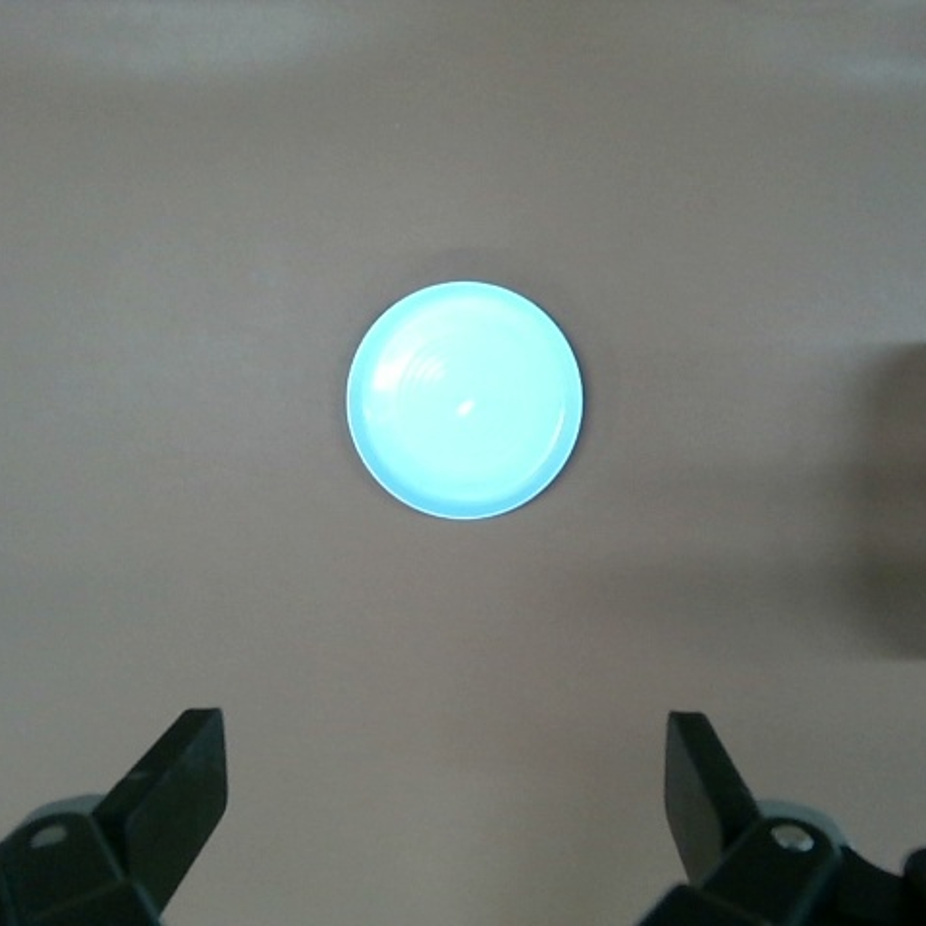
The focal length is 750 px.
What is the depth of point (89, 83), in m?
0.595
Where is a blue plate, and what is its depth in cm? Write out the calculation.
Pixel: (467, 396)
Edge pixels: (464, 282), (464, 517)
Apparent size = 517 - 282 = 235 px
Real size ≈ 18.5 cm
Distance = focal length * real size / apparent size = 750 * 18.5 / 235 = 59.0 cm
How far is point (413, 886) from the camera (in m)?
0.638
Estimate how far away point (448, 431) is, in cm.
60.4
